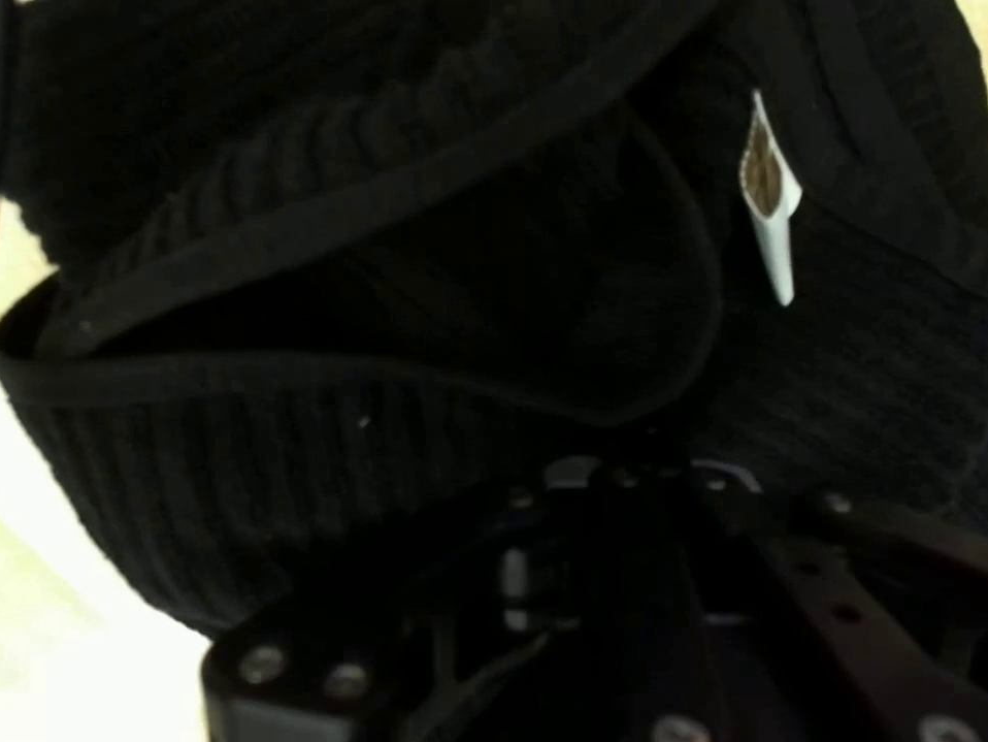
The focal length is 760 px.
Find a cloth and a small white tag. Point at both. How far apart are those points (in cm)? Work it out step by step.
Cloth: pixel (384, 204), depth ≈ 12.1 cm
Small white tag: pixel (768, 184), depth ≈ 15.4 cm
Offset in the image plane ≈ 7.4 cm
Depth offset = 15.4 - 12.1 = 3.3 cm
Distance = √(offset in the image plane² + depth offset²) = √(7.4² + 3.3²) = 8.1 cm
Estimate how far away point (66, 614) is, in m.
0.180
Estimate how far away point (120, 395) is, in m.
0.118
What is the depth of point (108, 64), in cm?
13.4
